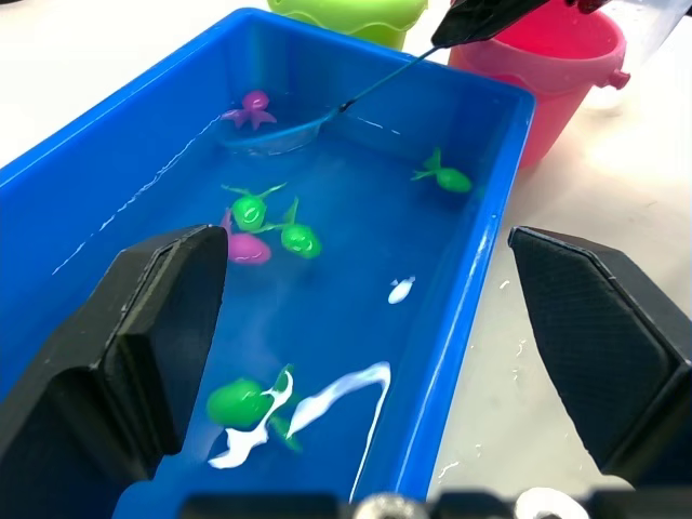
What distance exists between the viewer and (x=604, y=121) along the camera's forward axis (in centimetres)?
37.3

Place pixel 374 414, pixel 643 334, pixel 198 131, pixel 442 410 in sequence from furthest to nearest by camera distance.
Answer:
pixel 198 131 > pixel 374 414 > pixel 442 410 > pixel 643 334

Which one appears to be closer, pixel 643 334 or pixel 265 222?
pixel 643 334

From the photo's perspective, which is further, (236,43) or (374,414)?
(236,43)

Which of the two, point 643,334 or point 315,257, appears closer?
point 643,334

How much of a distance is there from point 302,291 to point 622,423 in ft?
0.55

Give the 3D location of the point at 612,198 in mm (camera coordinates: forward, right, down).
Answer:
(314, 199, -45)

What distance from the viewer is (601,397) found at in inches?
2.67

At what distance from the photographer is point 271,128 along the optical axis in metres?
0.29

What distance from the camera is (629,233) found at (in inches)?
11.58

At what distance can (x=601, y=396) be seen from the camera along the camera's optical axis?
0.07 m

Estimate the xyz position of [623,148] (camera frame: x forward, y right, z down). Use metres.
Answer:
(0.353, 0.233, -0.093)

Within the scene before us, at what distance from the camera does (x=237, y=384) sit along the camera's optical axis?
0.577ft

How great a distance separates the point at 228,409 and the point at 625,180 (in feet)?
1.09

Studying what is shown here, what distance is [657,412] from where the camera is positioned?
59 millimetres

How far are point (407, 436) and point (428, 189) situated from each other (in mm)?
182

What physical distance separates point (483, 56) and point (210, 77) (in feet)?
0.54

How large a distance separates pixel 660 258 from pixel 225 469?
0.968 feet

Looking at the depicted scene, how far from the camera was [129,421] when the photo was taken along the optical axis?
6.0cm

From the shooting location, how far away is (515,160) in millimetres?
208

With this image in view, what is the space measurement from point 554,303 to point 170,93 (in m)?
0.22

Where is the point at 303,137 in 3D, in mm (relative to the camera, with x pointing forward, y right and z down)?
(283, -28, -81)

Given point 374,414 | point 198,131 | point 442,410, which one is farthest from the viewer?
point 198,131
